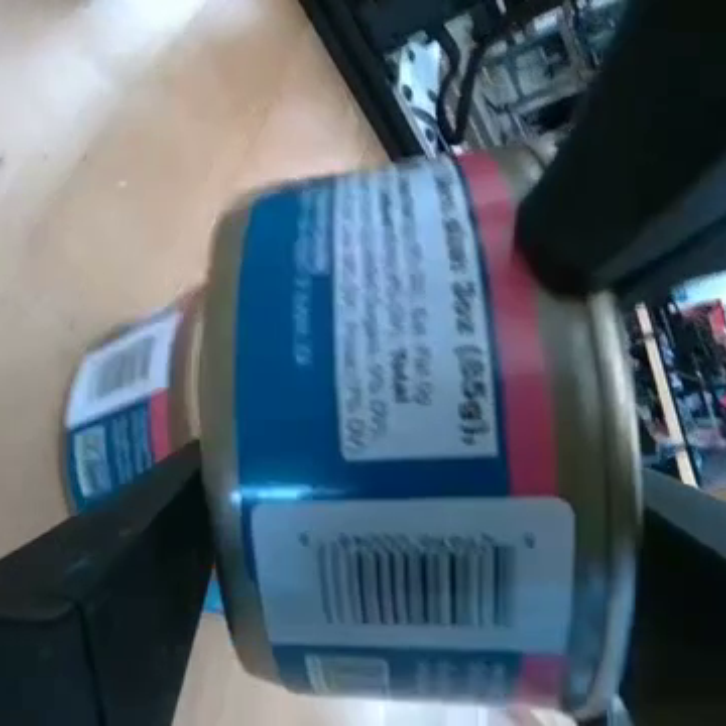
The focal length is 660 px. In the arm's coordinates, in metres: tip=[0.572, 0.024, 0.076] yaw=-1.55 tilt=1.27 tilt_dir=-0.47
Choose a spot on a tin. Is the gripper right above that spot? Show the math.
Tin: at (418, 400)
Going straight down, the gripper lands at: (75, 554)
Error right in the picture ≈ -0.031 m, after correcting for the viewing angle (in raw pixels, the point is right of the landing spot)
Error up in the picture ≈ -0.011 m, after correcting for the viewing angle (in raw pixels, the point is above the landing spot)
Picture right, in the arm's axes = (cos(yaw), sin(yaw)) = (cos(-1.55), sin(-1.55)) = (0.021, -1.000)
Picture up, in the arm's axes = (-sin(yaw), cos(yaw)) = (1.000, 0.021)
Move = error right × picture right + error up × picture up = -0.031 × (0.021, -1.000) + (-0.011) × (1.000, 0.021) = (-0.012, 0.031) m
Target = tip + move = (0.572, 0.024) + (-0.012, 0.031) = (0.560, 0.055) m
Distance to move = √((-0.012)² + 0.031²) = 0.033 m
Lined up (within 0.02 m)? 0.033 ≥ 0.02, so no
